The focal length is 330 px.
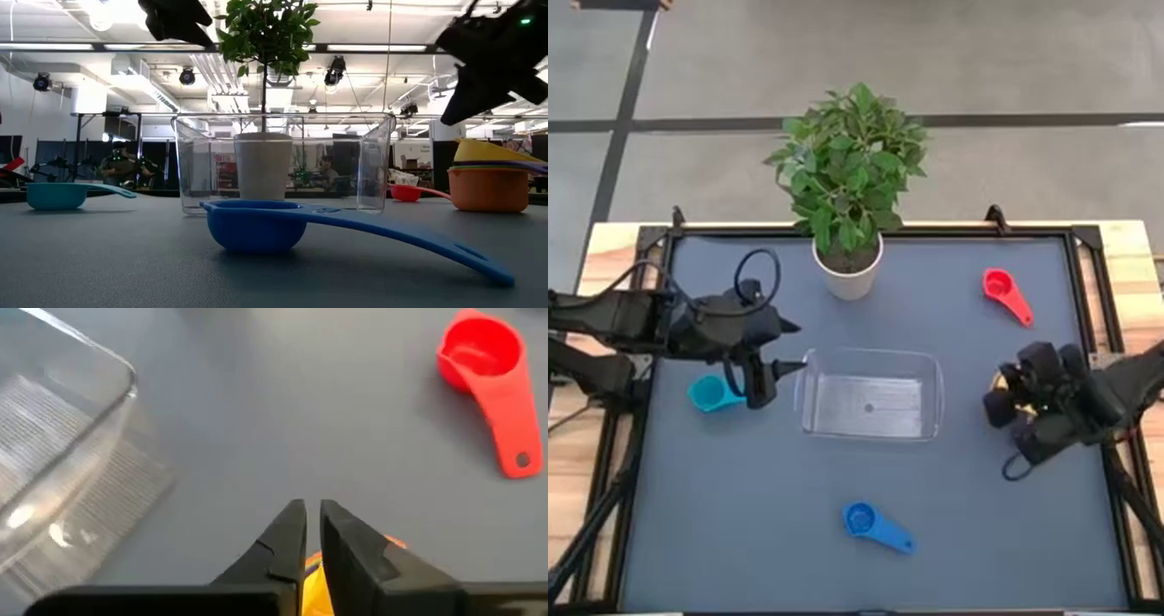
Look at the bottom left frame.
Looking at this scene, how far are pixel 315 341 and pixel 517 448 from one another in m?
0.200

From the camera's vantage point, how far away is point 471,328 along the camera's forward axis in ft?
0.883

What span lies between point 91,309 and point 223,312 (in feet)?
0.538

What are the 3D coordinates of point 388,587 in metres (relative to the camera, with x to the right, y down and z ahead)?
(0.020, 0.022, 0.057)

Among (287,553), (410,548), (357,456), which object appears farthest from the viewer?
(357,456)

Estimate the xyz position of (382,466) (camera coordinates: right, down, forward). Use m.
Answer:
(0.085, 0.004, 0.259)

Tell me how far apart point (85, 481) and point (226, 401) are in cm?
13.5

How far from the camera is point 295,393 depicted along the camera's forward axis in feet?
0.995

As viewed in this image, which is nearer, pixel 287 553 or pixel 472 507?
pixel 287 553

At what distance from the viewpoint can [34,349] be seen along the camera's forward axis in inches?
14.73

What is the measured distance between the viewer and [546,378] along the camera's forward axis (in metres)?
0.278

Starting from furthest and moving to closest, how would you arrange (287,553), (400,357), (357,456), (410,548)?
1. (400,357)
2. (357,456)
3. (410,548)
4. (287,553)

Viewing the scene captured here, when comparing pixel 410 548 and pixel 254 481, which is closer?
pixel 410 548

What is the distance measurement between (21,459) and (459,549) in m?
0.364

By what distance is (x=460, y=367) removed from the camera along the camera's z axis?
25.5cm

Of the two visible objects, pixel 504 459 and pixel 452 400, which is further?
pixel 452 400

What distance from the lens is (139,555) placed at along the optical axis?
0.247 meters

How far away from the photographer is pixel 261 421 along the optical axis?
293 millimetres

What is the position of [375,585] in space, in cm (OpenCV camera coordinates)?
(1.9, 2.3, 6.1)

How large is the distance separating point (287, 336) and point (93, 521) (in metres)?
0.244

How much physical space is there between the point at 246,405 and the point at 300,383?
5.4 centimetres

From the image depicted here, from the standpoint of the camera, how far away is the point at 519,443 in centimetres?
23.8

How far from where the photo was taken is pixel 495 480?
24.2 centimetres
